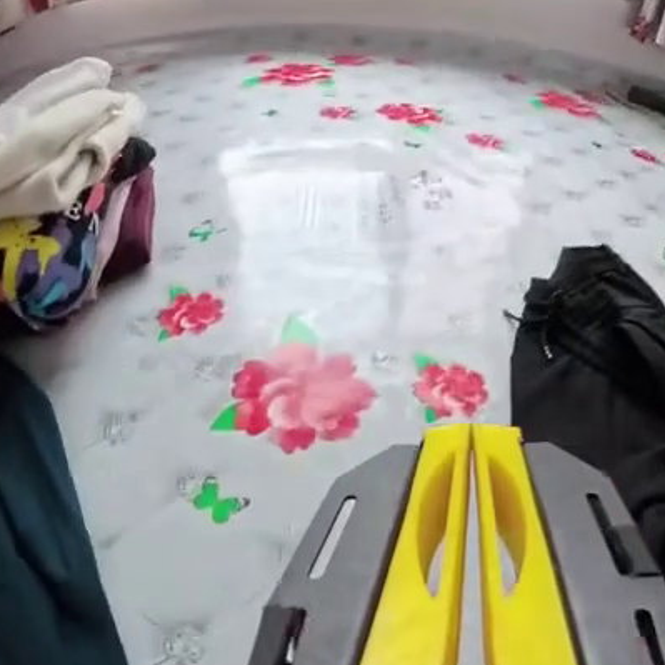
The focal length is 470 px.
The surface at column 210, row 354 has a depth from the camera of 543 mm.
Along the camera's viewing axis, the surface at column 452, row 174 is 839 mm out.
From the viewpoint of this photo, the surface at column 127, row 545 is 390 mm away.
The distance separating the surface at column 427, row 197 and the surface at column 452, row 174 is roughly 110 mm.
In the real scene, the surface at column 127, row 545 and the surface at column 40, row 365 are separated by 283 mm, point to point.
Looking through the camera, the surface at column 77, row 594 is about 345 mm away.
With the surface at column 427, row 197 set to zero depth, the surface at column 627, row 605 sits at -721 mm.
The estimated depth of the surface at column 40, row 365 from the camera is 548 mm.
